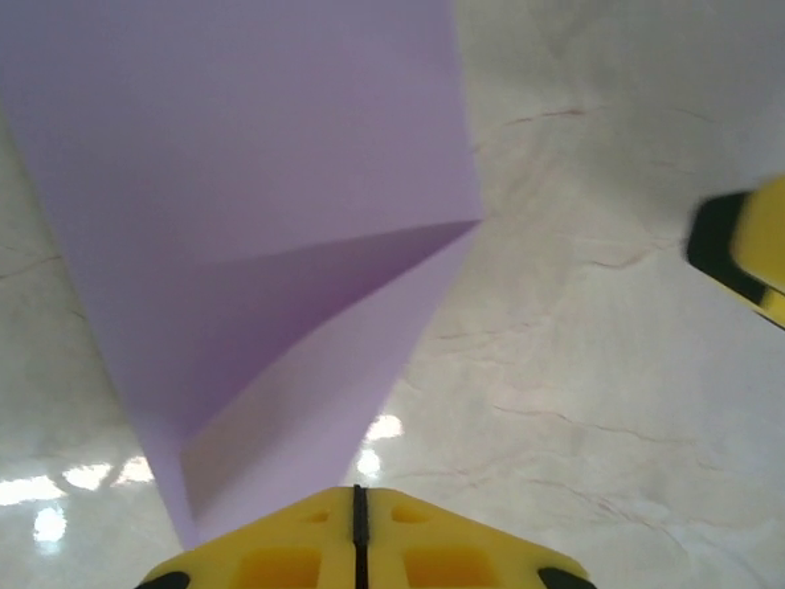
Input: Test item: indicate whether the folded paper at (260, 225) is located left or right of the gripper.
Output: left
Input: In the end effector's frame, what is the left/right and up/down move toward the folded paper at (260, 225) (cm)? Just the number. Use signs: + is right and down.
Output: -2.3, -3.9
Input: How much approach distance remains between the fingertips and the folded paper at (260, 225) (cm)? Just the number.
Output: 4.9
